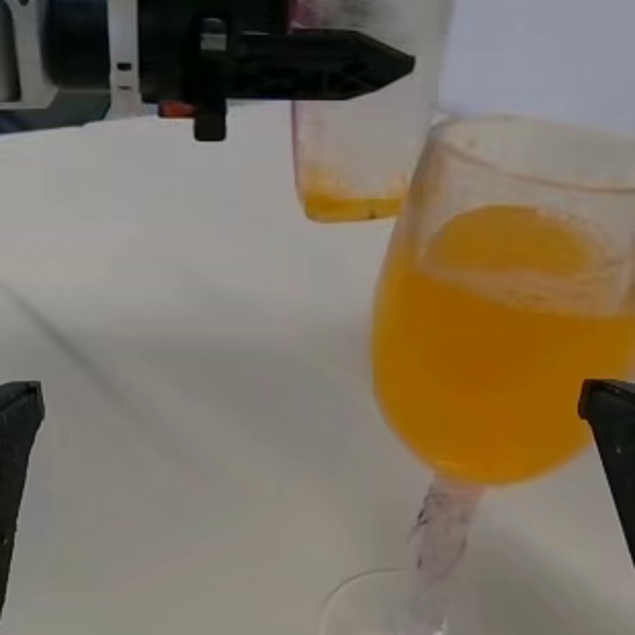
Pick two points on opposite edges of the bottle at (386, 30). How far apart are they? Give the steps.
True size ≈ 6.1 cm
Edge pixels: (293, 26), (446, 34)
Apparent size = √((446 − 293)² + (34 − 26)²) = 153 px
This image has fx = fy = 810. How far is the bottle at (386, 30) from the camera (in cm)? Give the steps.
Depth = focal length × true size / apparent size = 810 × 6.1 / 153 = 32.3 cm
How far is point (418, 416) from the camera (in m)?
0.216
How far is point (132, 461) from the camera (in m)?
0.350
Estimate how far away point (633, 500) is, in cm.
9.4
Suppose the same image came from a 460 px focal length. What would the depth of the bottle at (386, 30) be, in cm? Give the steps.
Depth = focal length × true size / apparent size = 460 × 6.1 / 153 = 18.3 cm
